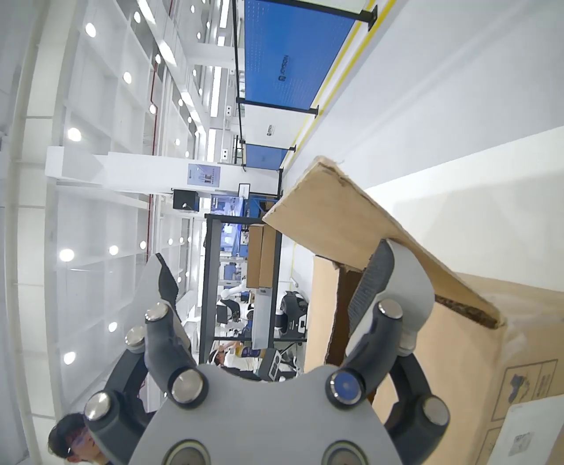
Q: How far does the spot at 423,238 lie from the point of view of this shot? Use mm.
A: about 343 mm
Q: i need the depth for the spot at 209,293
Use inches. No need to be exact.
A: about 38 in
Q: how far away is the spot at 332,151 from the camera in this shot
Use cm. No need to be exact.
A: about 227 cm
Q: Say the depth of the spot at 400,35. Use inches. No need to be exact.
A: about 50 in
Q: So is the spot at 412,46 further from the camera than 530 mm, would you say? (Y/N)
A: Y
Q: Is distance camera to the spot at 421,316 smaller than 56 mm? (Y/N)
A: N
